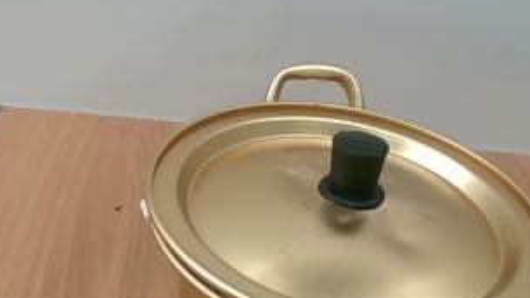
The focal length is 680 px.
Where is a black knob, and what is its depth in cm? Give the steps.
Pixel: (350, 186)
Edges: (350, 206), (357, 132)
Span in the image = √((357 − 350)² + (206 − 132)²) = 74 px
Real span ≈ 3.0 cm
Distance from the camera = focal length × real span ÷ span in the image = 680 × 3.0 ÷ 74 = 27.6 cm
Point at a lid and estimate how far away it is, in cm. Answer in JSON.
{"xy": [380, 224], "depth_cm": 26.9}
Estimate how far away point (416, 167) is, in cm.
32.4
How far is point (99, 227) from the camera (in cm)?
37.5
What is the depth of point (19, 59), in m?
0.47
